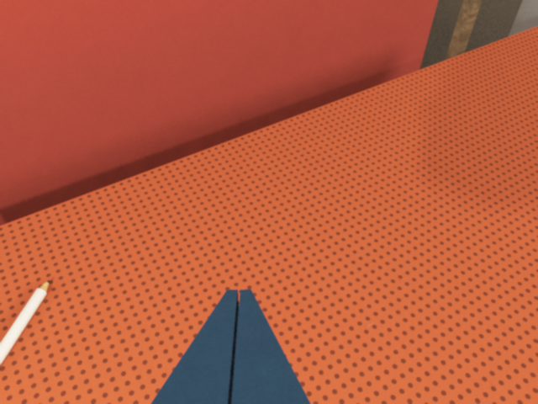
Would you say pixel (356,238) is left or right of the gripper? Relative to my fingers, pixel (356,238) is on my right.
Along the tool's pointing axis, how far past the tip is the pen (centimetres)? The forward offset of the pen from the gripper's fingertips along the gripper's pointing direction is 17.5 cm.
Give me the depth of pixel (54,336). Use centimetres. In camera coordinates, pixel (54,336) has a depth of 37.7 cm.
